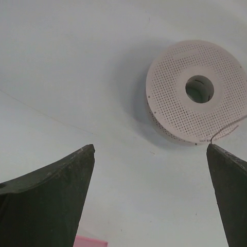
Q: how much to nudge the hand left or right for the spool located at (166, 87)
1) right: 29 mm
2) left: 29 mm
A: 1) right: 29 mm
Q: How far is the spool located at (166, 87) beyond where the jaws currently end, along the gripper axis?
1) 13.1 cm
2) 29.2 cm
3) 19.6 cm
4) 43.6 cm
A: 3) 19.6 cm
